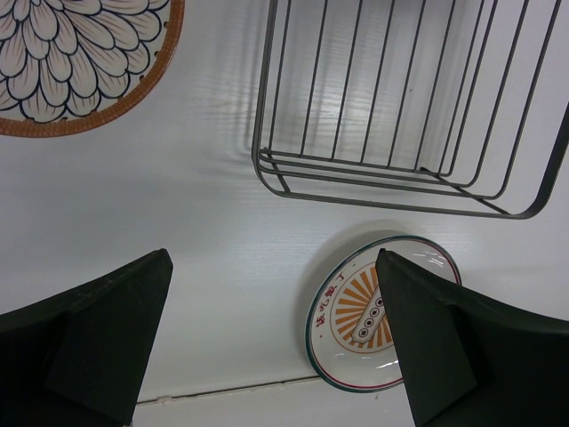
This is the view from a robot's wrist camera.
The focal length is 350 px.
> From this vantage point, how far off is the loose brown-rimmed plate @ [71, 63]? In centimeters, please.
25 cm
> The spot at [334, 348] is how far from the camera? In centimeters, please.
40 cm
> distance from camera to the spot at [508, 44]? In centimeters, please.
37 cm
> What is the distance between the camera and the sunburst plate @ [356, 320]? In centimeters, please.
40 cm
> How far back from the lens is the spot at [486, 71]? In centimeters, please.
37 cm
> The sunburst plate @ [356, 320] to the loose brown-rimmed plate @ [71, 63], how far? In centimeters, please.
37 cm
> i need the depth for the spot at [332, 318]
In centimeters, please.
39 cm
